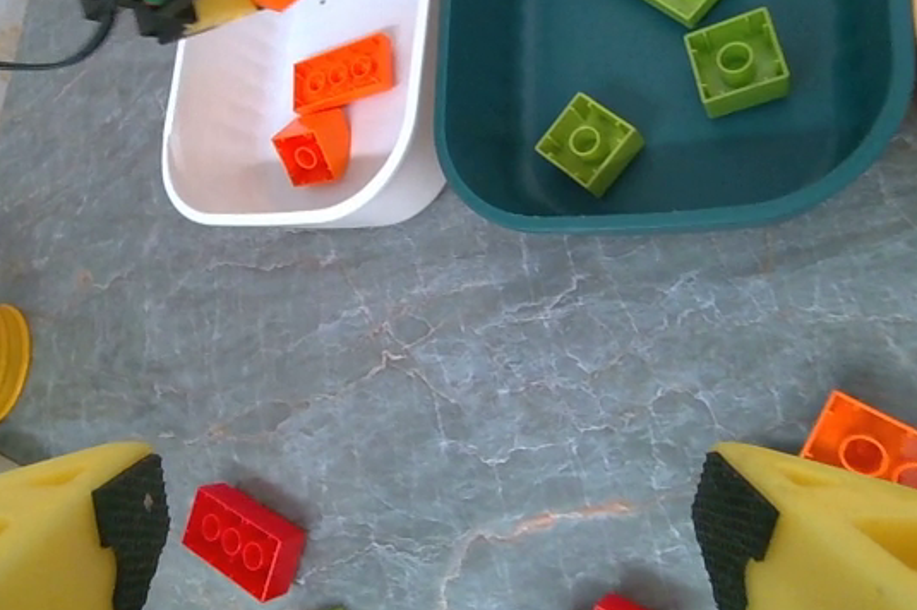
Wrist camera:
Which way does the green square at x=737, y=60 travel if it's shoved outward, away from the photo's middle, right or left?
Right.
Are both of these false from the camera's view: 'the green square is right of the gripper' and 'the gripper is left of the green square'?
No.
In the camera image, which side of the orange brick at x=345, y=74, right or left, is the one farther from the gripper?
Left.
